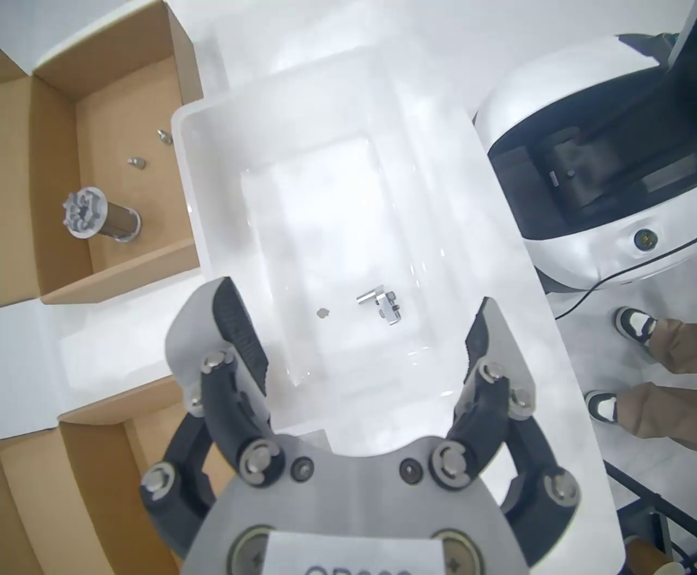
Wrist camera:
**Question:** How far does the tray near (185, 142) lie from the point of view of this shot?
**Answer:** approx. 25.0 cm

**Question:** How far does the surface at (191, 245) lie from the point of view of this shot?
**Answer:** approx. 26.2 cm

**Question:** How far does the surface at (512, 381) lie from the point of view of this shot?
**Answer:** approx. 8.4 cm

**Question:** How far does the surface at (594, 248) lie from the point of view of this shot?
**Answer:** approx. 57.2 cm

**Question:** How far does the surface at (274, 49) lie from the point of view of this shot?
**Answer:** approx. 32.1 cm

